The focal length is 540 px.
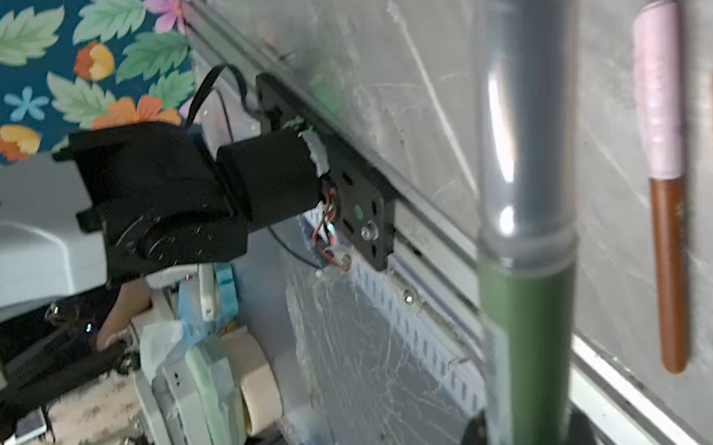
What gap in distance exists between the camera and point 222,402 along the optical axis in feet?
2.623

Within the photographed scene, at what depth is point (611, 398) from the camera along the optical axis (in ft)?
0.812

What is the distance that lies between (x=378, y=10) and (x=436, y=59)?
0.057 metres

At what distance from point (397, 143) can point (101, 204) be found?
16.5 centimetres

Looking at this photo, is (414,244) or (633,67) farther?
(414,244)

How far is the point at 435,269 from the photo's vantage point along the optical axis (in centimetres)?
35.3

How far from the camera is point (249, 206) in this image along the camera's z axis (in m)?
0.407

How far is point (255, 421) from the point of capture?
84.6cm

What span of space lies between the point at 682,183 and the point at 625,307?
6.9cm

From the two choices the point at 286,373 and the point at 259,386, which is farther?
the point at 259,386

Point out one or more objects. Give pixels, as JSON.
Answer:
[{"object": "green pen", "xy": [525, 305]}]

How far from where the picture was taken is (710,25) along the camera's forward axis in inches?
5.65

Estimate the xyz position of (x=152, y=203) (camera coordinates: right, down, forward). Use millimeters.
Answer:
(-112, -14, 365)

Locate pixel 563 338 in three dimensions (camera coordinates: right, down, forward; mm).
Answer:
(25, 13, 64)

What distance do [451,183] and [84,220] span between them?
0.199 metres

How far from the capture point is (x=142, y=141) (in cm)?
39.2

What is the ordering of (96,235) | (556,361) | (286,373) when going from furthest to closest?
(286,373), (96,235), (556,361)

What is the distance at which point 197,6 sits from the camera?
0.622m
